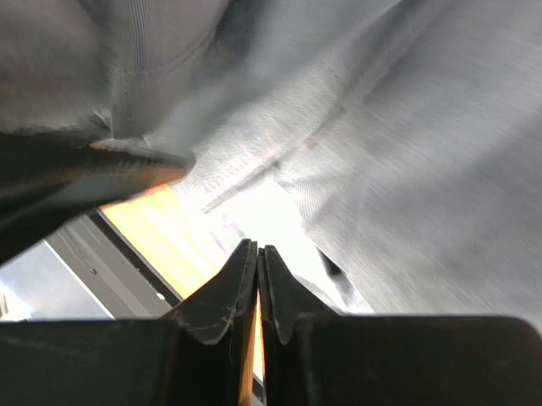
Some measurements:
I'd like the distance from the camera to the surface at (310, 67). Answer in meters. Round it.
0.14m

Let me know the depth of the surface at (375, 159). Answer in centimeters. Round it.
15cm

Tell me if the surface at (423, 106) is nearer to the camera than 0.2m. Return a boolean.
True

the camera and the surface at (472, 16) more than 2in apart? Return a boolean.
True

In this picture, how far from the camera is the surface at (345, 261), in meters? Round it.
0.18m

